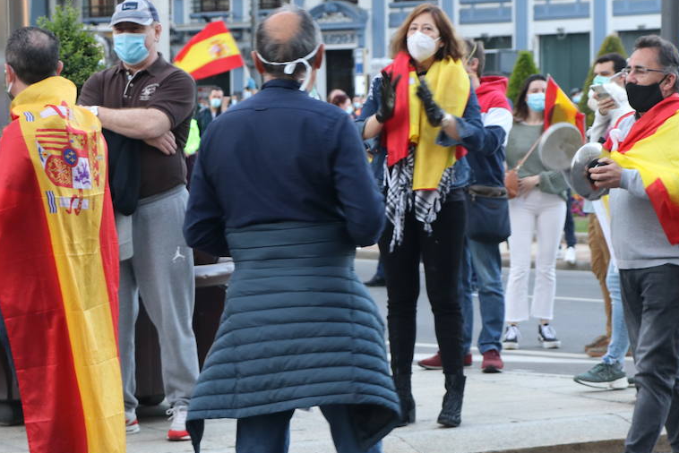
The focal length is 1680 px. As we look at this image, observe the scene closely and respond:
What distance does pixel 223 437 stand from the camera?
8.12 metres

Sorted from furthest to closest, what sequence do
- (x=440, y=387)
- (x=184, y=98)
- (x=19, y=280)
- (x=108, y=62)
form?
(x=108, y=62)
(x=440, y=387)
(x=184, y=98)
(x=19, y=280)

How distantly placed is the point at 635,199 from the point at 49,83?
2.44m

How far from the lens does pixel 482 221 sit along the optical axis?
10.9 meters

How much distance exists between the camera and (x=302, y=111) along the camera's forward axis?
4993 mm

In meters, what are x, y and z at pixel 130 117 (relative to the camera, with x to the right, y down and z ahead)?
(-0.95, -0.49, 7.68)

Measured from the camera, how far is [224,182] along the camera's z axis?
198 inches

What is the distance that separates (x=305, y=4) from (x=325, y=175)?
2234 inches

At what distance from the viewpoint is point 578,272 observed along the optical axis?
62.0ft

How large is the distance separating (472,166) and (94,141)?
16.2ft

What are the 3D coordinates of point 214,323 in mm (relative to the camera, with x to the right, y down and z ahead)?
(-651, 507, 8796)

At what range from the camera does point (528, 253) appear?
11.7m

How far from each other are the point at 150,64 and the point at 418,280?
1703 mm

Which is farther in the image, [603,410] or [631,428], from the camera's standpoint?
[603,410]

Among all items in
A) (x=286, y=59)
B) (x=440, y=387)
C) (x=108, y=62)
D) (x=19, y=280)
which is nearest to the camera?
(x=286, y=59)

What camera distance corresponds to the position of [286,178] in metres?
4.95

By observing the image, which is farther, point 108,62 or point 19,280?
point 108,62

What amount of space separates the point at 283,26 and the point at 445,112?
318 centimetres

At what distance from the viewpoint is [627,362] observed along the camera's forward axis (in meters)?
11.2

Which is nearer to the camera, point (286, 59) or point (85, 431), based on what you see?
point (286, 59)

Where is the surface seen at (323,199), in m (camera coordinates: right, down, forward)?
(-0.05, -0.08, 4.99)

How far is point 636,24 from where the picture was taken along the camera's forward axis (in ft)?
166

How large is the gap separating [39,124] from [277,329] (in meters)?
1.55
